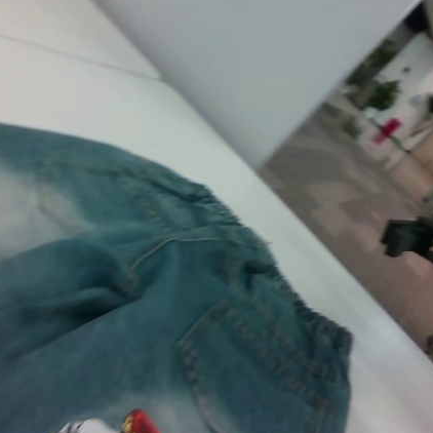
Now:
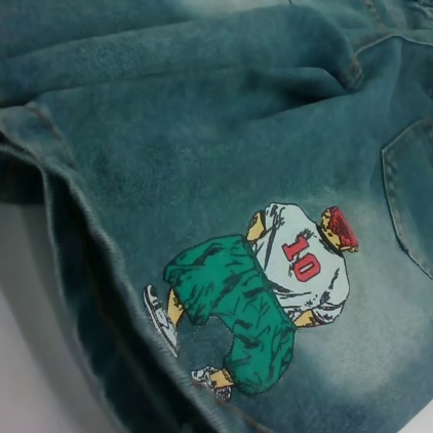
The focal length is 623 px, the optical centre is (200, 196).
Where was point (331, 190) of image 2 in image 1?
[132, 394]
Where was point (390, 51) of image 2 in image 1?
[168, 255]
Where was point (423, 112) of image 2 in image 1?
[217, 296]
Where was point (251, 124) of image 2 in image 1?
[29, 357]
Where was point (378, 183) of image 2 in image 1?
[178, 374]
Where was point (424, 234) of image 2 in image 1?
[234, 411]
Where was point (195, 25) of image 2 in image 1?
out of view
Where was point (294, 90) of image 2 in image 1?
[76, 312]
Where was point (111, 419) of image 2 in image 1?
out of view
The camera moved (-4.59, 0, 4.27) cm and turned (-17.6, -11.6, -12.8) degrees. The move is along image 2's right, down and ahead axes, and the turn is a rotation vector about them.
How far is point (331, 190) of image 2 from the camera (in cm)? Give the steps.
Same point in image 1: (132, 394)
Lens distortion: small
Corrected for the turn = (132, 394) rotated by (17.6, 11.6, 12.8) degrees = (239, 192)
Disparity in x = 239 - 331 = -92 px
Pixels from centre = 239 - 200 = 39 px
Depth = (focal length × move right - pixels from centre × move ahead) / disparity = (623 × (-4.59) - 39 × 4.27) / (-92) = (-2859.57 - 166.53) / (-92) = -3026.1 / (-92) = 32.9 cm
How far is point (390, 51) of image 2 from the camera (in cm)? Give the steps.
Same point in image 1: (168, 255)
Lens distortion: small
Corrected for the turn = (168, 255) rotated by (17.6, 11.6, 12.8) degrees = (305, 68)
Disparity in x = 305 - 390 = -85 px
Pixels from centre = 305 - 200 = 105 px
Depth = (focal length × move right - pixels from centre × move ahead) / disparity = (623 × (-4.59) - 105 × 4.27) / (-85) = (-2859.57 - 448.35) / (-85) = -3307.92 / (-85) = 38.9 cm
